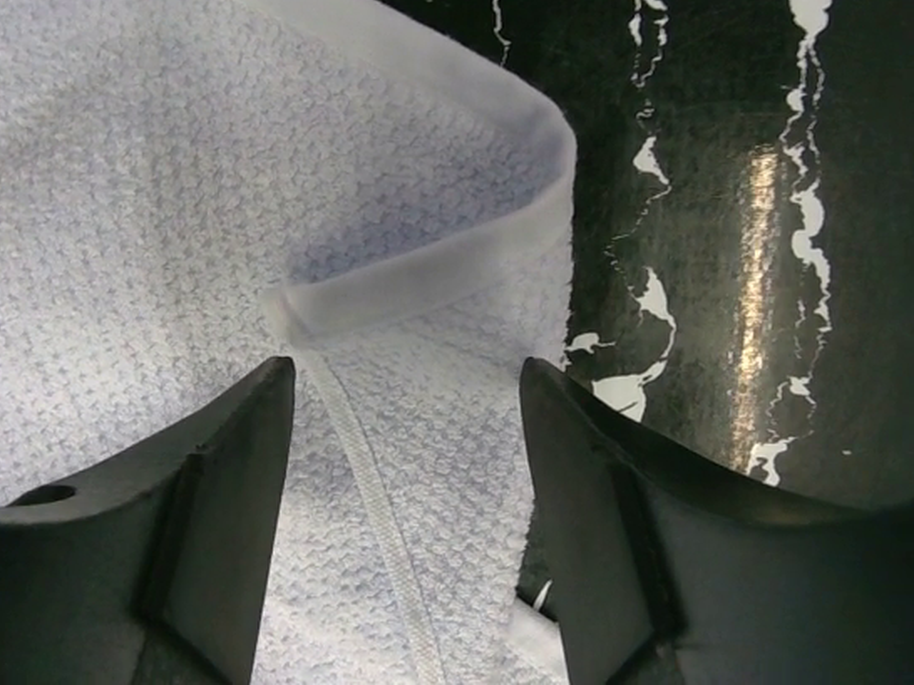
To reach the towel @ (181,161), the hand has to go left.
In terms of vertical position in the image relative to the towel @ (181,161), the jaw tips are further down.
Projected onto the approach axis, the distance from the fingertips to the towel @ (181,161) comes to 0.044 metres.
